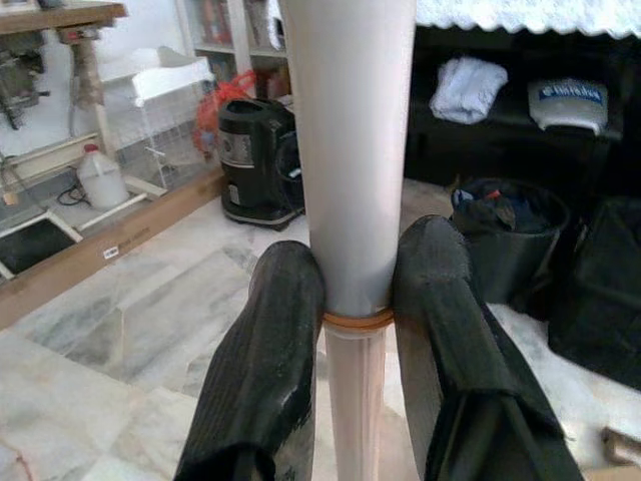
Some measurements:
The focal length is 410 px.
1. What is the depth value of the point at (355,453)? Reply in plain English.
That's 14.7 cm.
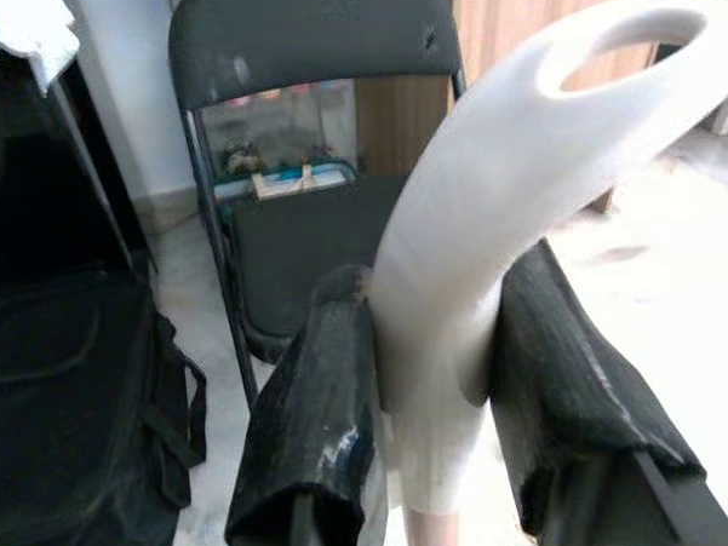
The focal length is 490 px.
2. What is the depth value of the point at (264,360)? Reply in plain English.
That's 58.7 cm.
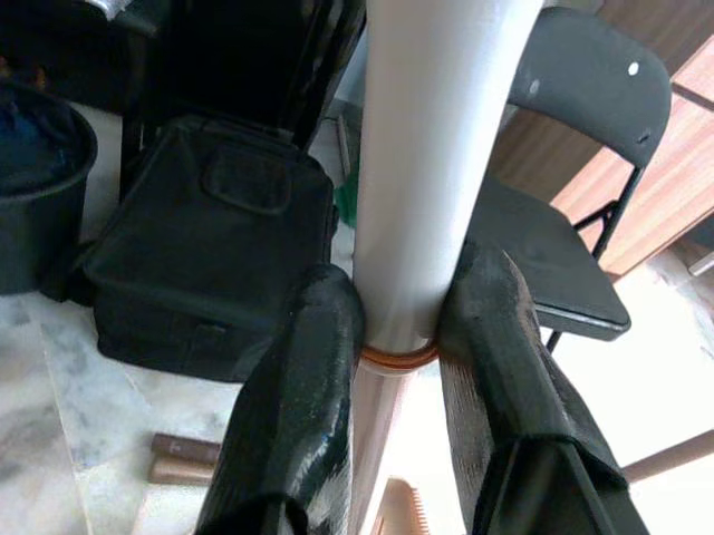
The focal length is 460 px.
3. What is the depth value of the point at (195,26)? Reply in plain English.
That's 89.5 cm.
